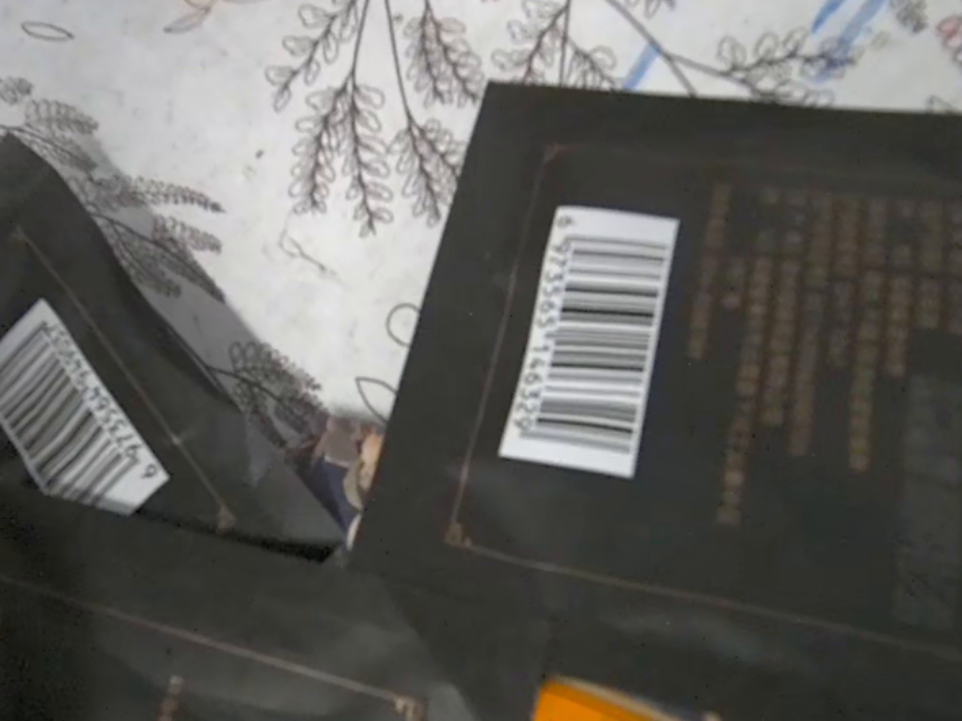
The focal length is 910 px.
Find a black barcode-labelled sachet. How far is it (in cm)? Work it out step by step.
Location: (584, 382)
Edges: (566, 467), (613, 209)
Size in pixels = sqrt((613 - 566)**2 + (467 - 209)**2) = 262 px
Physical size ~ 3.5 cm
Distance = focal length * physical size / size in pixels = 910 * 3.5 / 262 = 12.2 cm
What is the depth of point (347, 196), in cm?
14.0
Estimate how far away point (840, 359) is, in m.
0.107
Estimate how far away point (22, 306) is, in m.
0.140
